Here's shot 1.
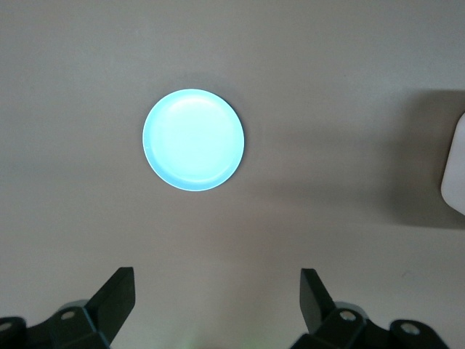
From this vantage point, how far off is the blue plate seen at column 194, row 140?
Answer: 0.520 m
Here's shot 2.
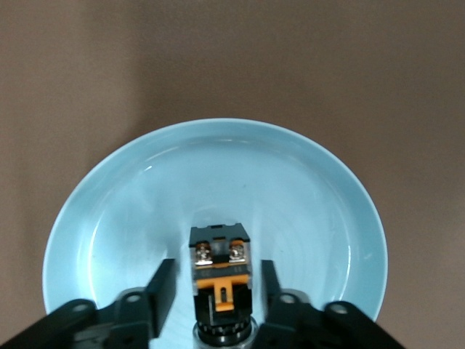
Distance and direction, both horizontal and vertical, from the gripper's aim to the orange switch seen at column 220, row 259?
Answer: 0.004 m to the right and 0.028 m up
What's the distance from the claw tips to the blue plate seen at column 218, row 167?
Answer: 0.069 m
